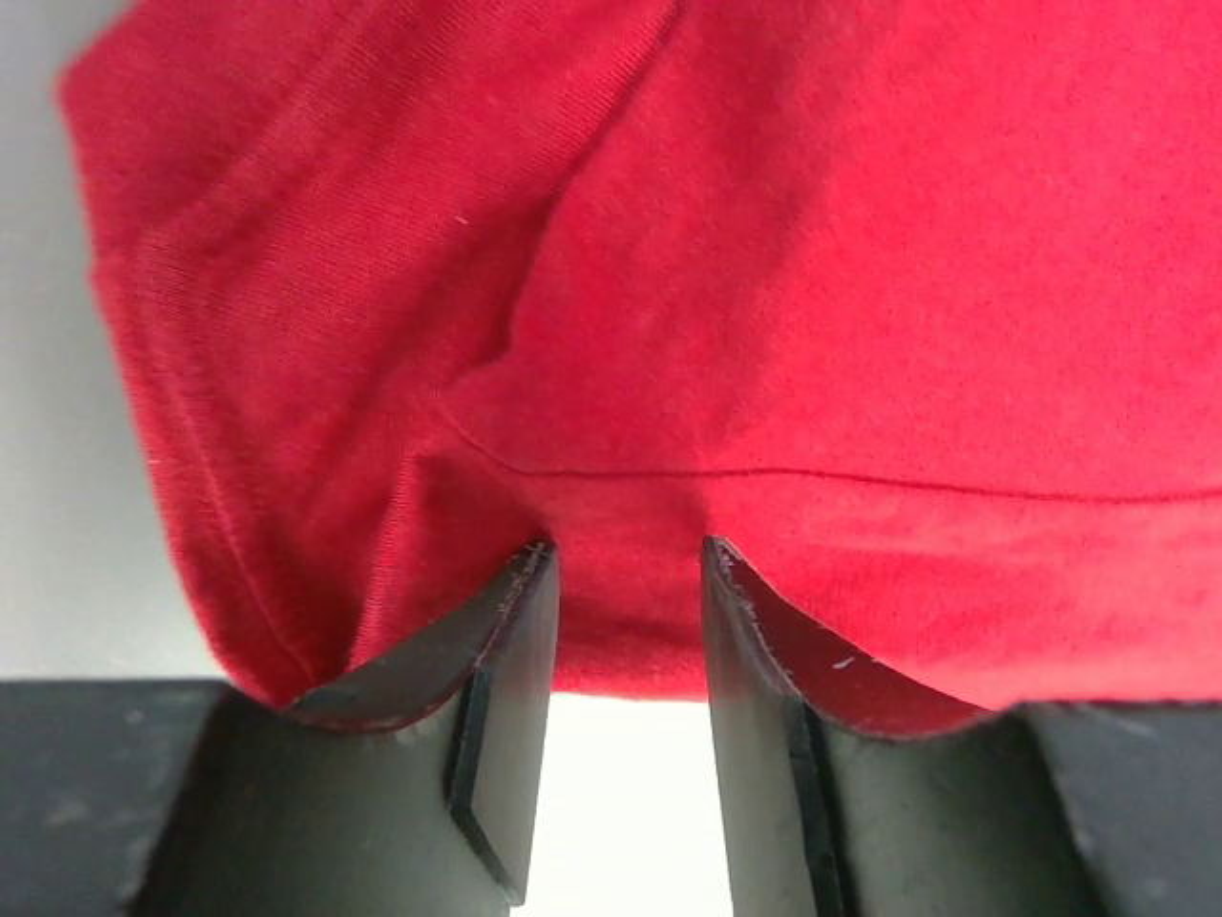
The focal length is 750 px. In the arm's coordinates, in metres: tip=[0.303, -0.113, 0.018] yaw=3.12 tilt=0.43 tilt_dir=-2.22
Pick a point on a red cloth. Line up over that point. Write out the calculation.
Red cloth: pixel (842, 285)
Spot straight below the gripper: (625, 555)
Error right in the picture: about 0.035 m
Error up in the picture: about 0.054 m
Picture right, in the arm's axes = (cos(yaw), sin(yaw)) = (cos(3.12), sin(3.12)) = (-1.000, 0.022)
Picture up, in the arm's axes = (-sin(yaw), cos(yaw)) = (-0.022, -1.000)
Move = error right * picture right + error up * picture up = 0.035 * (-1.000, 0.022) + 0.054 * (-0.022, -1.000) = (-0.036, -0.053) m
Goal = tip + move = (0.303, -0.113) + (-0.036, -0.053) = (0.267, -0.166) m
Distance to move = sqrt((-0.036)^2 + (-0.053)^2) = 0.064 m
Lined up already (within 0.02 m)? 0.064 >= 0.02, so no
